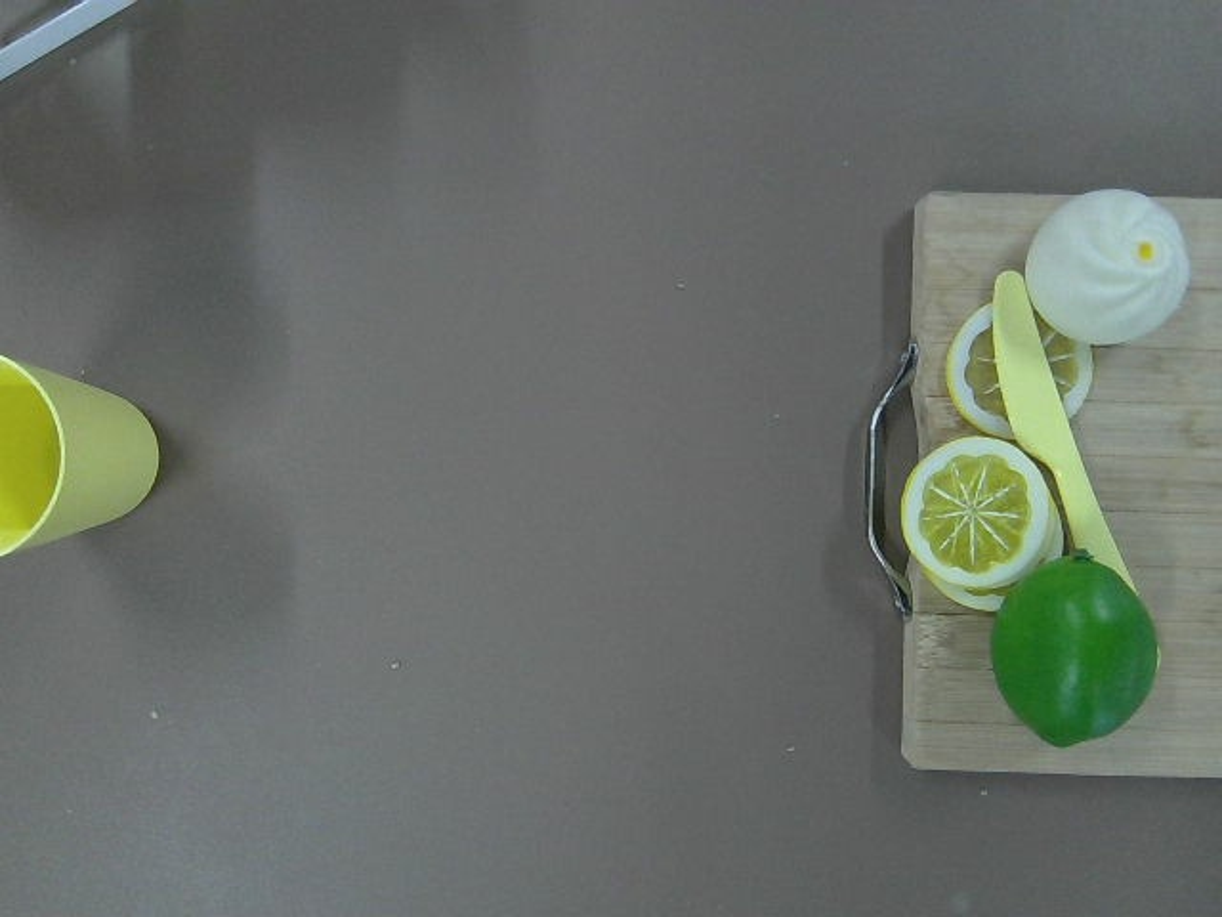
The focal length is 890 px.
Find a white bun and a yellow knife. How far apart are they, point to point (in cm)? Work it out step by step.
White bun: at (1108, 264), depth ≈ 32.4 cm
Yellow knife: at (1035, 394), depth ≈ 35.2 cm
Gap across the image ≈ 4.7 cm
Depth gap = 35.2 - 32.4 = 2.8 cm
Straight-line distance = √(gap across the image² + depth gap²) = √(4.7² + 2.8²) = 5.5 cm
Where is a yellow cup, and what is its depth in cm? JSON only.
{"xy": [67, 459], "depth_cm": 31.1}
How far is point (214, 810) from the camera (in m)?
0.39
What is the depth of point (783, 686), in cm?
38.1
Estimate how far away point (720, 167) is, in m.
0.38
